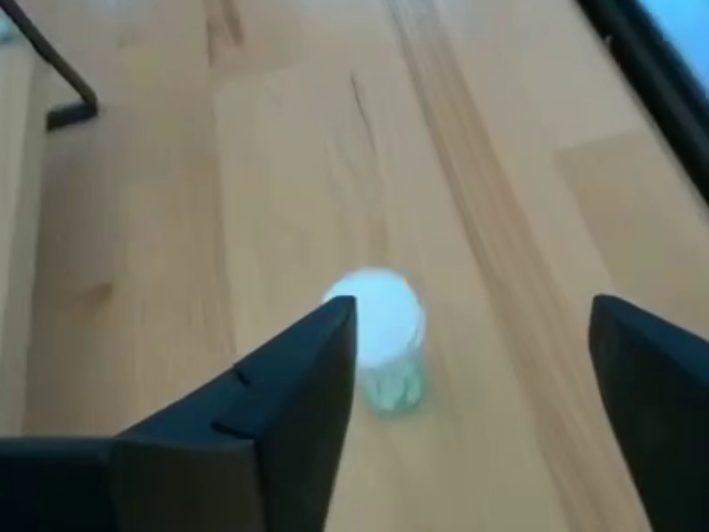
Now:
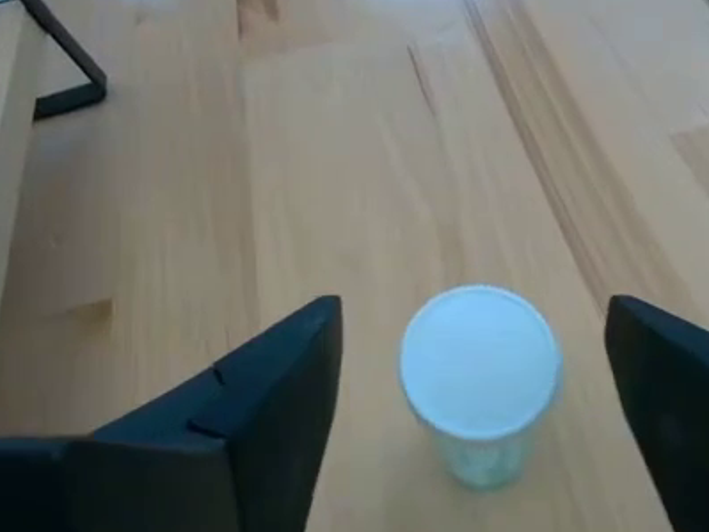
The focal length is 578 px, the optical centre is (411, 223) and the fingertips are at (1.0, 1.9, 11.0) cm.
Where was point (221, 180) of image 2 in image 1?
[196, 186]
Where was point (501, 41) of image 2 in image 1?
[426, 70]
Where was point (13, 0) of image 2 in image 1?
[20, 38]
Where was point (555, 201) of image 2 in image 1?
[460, 204]
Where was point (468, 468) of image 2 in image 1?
[380, 395]
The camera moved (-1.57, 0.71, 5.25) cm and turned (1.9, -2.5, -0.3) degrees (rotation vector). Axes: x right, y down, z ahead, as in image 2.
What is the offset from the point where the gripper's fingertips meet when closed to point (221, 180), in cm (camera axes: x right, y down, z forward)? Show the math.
In image 1: (196, 186)
Lens distortion: small
With the camera's turn undone = (196, 186) rotated by (-1.9, 2.5, 0.3) degrees = (225, 205)
Disparity in y = 205 − 180 = 25 px
Pixels from centre = 205 − 223 = -18 px
Depth = (focal length × move down − pixels from centre × move ahead) ÷ disparity = (578 × 0.71 − (-18) × 5.25) ÷ 25 = (410.38 − (-94.5)) ÷ 25 = 504.88 ÷ 25 = 20.2 cm
Right of the camera = (x − centre x) × depth ÷ focal length = (221 − 411) × 20.2 ÷ 578 = -6.6 cm
Down from the camera = (y − centre y) × depth ÷ focal length = (180 − 223) × 20.2 ÷ 578 = -1.5 cm
Offset = (right, down, depth) − fingertips = (-6.6, -1.5, 20.2) − (1.0, 1.9, 11.0) = (-7.6, -3.4, 9.2) cm
Between the fingers? no
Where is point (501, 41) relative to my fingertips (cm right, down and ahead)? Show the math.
In image 1: (426, 70)
Lens distortion: small
With the camera's turn undone = (426, 70) rotated by (-1.9, 2.5, 0.3) degrees = (452, 90)
Disparity in x = 452 − 501 = -49 px
Pixels from centre = 452 − 411 = 41 px
Depth = (focal length × move right − pixels from centre × move ahead) ÷ disparity = (578 × (-1.57) − 41 × 5.25) ÷ (-49) = (-907.46 − 215.25) ÷ (-49) = -1122.71 ÷ (-49) = 22.9 cm
Right of the camera = (x − centre x) × depth ÷ focal length = (501 − 411) × 22.9 ÷ 578 = 3.6 cm
Down from the camera = (y − centre y) × depth ÷ focal length = (41 − 223) × 22.9 ÷ 578 = -7.2 cm
Offset = (right, down, depth) − fingertips = (3.6, -7.2, 22.9) − (1.0, 1.9, 11.0) = (2.6, -9.1, 11.9) cm
Between the fingers? no
